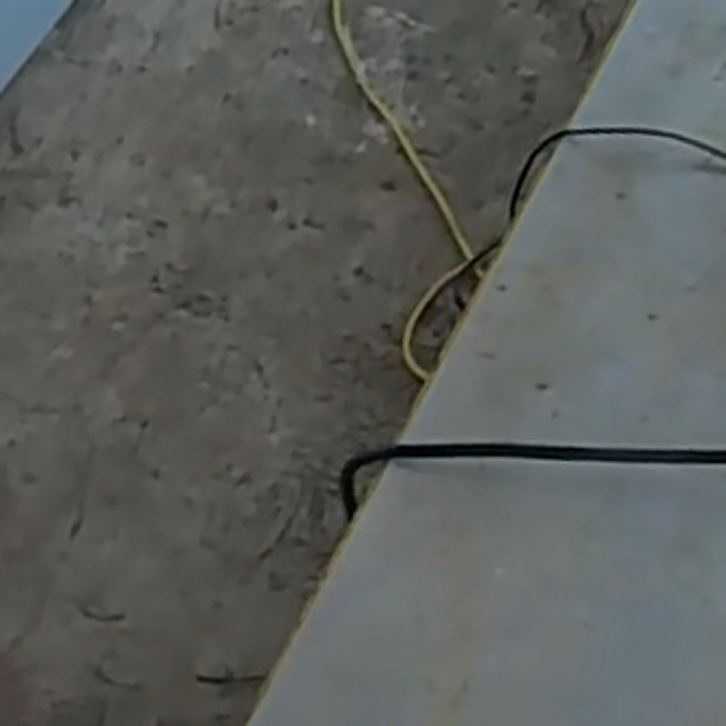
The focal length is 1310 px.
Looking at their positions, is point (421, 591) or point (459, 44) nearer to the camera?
point (421, 591)

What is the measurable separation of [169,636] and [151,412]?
22.7 centimetres

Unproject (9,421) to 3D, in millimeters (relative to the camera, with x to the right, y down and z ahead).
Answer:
(-362, 60, 1386)

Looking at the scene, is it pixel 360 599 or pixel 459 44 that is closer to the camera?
pixel 360 599

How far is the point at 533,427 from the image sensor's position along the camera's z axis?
0.566 m

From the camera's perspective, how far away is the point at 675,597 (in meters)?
0.536

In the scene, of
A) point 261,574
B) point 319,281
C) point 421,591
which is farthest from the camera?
point 319,281

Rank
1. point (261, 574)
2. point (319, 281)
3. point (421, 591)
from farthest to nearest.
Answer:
point (319, 281) → point (261, 574) → point (421, 591)

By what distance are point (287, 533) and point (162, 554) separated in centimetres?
12.4

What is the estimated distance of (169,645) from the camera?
4.214 feet

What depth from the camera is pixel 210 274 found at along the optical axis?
1.443m

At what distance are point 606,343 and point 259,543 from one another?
789mm

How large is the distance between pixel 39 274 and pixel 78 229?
0.228 ft

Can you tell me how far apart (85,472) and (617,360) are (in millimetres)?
884

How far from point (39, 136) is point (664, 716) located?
117.8 cm

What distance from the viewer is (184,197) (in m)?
1.480

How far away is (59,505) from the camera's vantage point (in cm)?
135.6

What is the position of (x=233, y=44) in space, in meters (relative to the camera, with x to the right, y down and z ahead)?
(-0.150, -0.373, 1.550)

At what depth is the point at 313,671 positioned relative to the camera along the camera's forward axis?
0.523 m

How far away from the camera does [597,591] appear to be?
1.759ft

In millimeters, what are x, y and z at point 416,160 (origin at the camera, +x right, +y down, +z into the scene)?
(61, -230, 1491)

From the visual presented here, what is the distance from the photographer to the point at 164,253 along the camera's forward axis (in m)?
1.460
